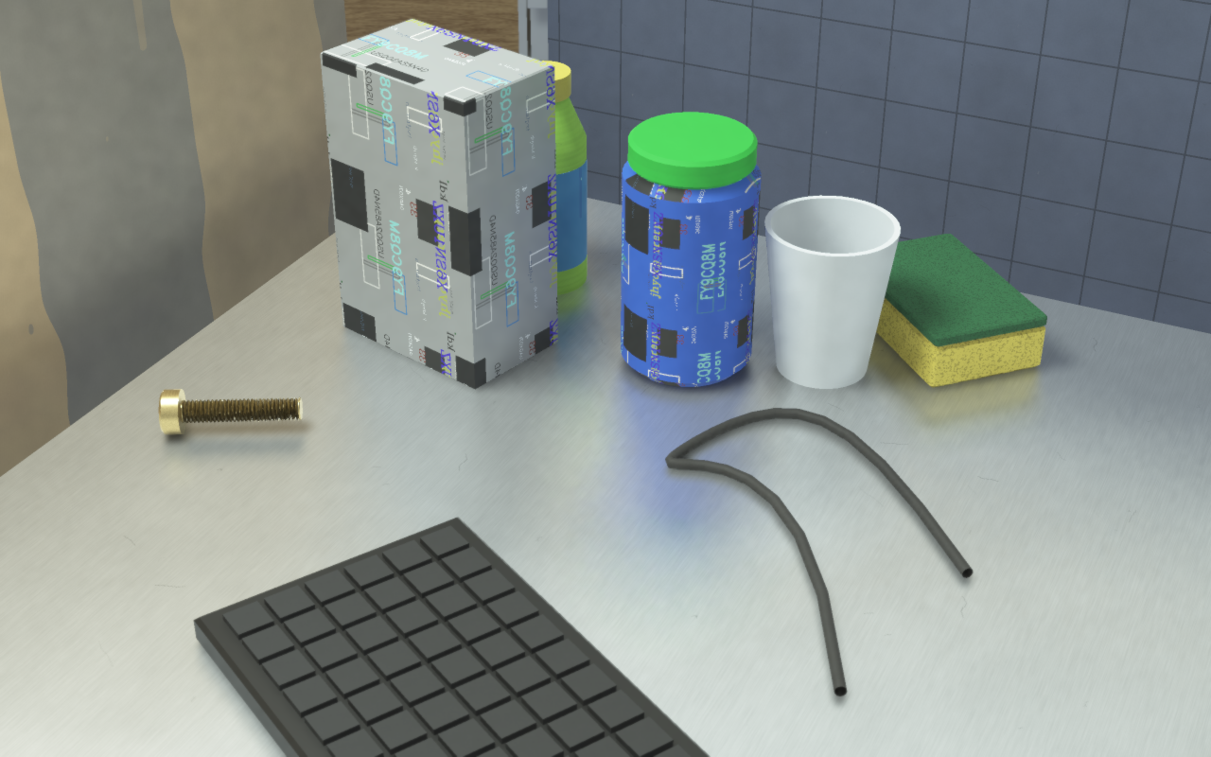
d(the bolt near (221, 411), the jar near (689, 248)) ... 0.25 m.
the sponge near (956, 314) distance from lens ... 0.94 m.
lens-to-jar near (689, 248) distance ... 0.88 m.
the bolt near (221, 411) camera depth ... 0.89 m.
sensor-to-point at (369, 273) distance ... 0.95 m.
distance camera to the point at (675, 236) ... 0.88 m.
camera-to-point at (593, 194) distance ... 1.36 m.
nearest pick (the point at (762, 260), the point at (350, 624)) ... The point at (350, 624).
